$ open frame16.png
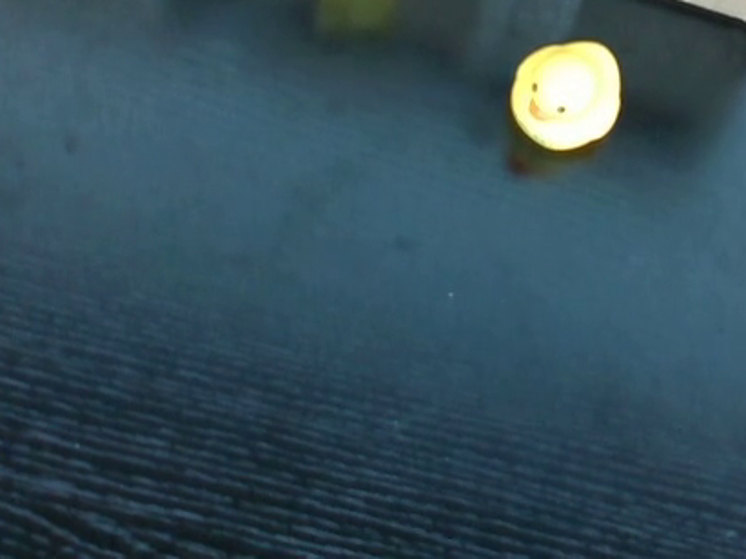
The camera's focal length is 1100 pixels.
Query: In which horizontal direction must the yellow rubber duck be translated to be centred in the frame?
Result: left
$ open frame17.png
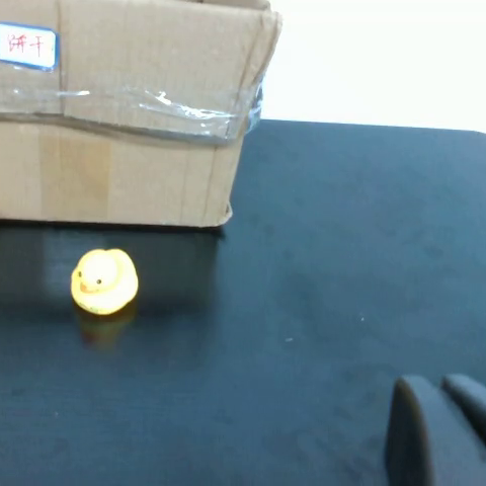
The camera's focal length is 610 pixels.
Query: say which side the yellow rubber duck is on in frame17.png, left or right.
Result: left
